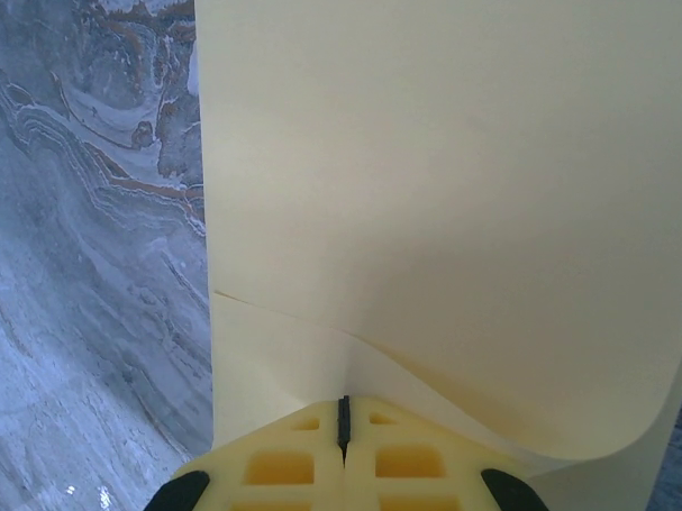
* **the spot at x=355, y=44 camera range:** 7.7 cm
* **depth at the spot at x=400, y=476:** 7.3 cm
* **distance the spot at x=511, y=166 to the spot at x=483, y=70:** 1.6 cm
* **Euclidean the spot at x=400, y=476–the spot at x=380, y=399:** 1.9 cm
* **closer to camera (the spot at x=511, y=166 vs the spot at x=380, y=399):** the spot at x=511, y=166
* **the spot at x=288, y=120 depth:** 8.9 cm
* **range to the spot at x=5, y=462:** 23.4 cm
* **distance camera to the spot at x=483, y=70:** 6.8 cm
